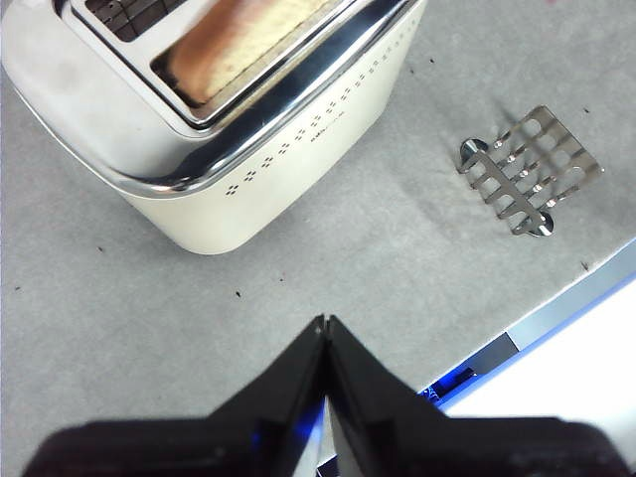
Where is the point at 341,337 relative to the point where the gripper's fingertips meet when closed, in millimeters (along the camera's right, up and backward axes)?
(4, 2, 19)

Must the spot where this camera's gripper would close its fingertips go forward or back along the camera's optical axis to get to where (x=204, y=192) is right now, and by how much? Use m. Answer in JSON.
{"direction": "forward", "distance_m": 0.104}

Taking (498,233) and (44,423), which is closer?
(44,423)

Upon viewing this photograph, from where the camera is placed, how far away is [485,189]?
432 millimetres

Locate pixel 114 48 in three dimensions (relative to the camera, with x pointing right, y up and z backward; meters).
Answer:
(-0.108, 0.098, -0.232)

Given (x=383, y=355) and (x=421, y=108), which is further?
(x=421, y=108)

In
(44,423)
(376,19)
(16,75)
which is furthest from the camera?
(44,423)

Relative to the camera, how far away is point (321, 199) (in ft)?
1.362

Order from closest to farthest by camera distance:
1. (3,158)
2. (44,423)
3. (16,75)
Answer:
(16,75) → (44,423) → (3,158)

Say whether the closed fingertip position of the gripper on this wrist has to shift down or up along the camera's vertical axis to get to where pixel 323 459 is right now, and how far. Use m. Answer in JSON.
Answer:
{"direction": "down", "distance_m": 0.151}

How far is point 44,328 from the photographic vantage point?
37.0 centimetres

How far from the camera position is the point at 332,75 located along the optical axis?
245 mm

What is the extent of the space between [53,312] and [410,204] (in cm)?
32.1

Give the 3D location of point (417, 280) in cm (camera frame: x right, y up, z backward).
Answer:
(8.3, -3.8, -40.5)

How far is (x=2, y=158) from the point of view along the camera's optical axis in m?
0.399

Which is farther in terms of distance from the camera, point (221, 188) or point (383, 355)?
point (383, 355)

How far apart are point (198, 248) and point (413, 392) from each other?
0.951 ft

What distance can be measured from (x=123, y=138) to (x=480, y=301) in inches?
12.52

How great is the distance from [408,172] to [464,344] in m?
0.165

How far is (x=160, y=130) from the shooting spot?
8.82 inches

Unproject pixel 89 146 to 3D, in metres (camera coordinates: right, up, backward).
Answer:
(-0.115, 0.045, -0.221)

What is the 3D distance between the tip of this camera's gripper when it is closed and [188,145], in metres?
0.135

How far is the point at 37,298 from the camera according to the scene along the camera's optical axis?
37.5 cm

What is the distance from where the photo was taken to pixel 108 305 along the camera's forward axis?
1.240 feet

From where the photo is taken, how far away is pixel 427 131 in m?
0.440

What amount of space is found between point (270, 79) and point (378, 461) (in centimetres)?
21.0

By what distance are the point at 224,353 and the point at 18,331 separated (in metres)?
0.166
